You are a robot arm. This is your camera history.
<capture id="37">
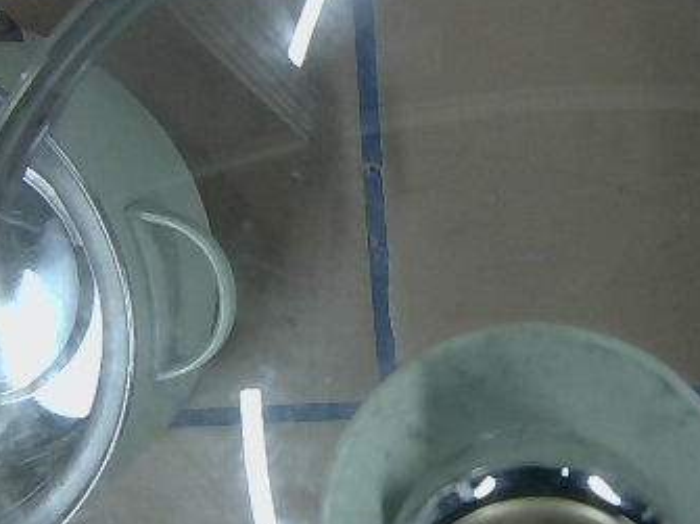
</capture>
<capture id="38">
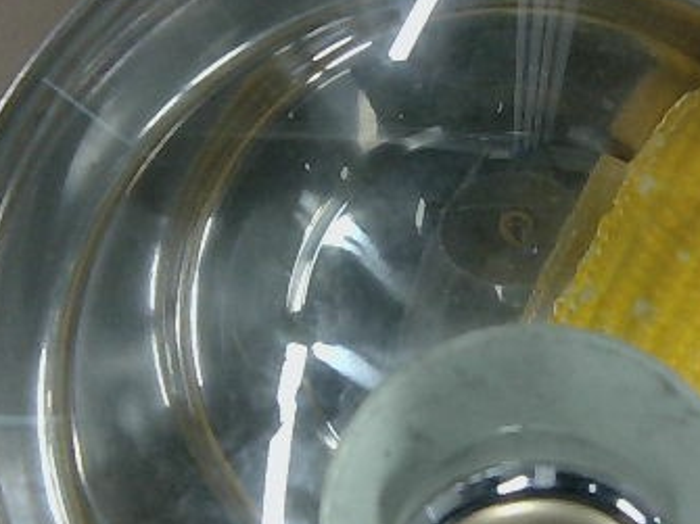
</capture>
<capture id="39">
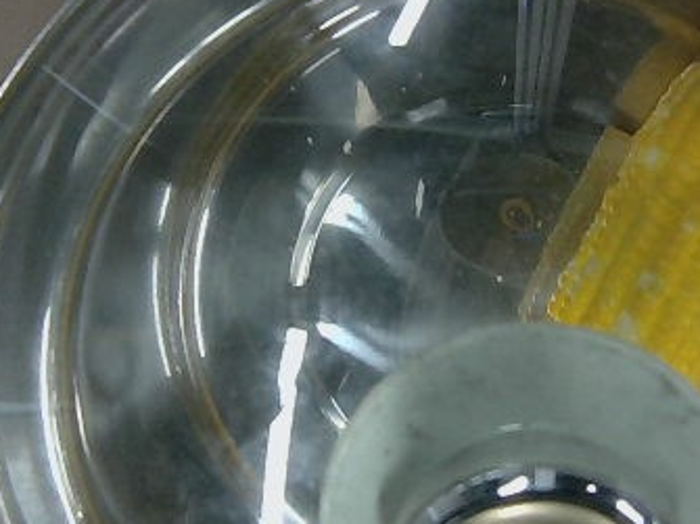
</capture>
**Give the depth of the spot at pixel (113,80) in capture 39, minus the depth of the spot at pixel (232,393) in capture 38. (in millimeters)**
-76 mm

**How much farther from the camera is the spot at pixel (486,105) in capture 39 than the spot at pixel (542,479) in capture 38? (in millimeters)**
144 mm

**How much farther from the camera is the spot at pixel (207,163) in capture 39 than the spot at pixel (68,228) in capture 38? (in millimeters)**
47 mm

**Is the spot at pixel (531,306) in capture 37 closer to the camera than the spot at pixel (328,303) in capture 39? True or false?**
false

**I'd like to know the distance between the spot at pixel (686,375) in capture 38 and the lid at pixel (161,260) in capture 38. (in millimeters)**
133 mm

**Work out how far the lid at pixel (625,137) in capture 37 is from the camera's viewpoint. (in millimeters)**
485 mm

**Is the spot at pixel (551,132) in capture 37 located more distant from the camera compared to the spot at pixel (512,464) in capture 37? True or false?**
true

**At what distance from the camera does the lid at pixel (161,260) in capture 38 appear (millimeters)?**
247 mm

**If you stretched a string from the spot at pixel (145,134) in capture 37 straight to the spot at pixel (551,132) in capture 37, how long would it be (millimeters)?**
200 mm

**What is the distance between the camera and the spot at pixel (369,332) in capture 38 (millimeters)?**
290 mm

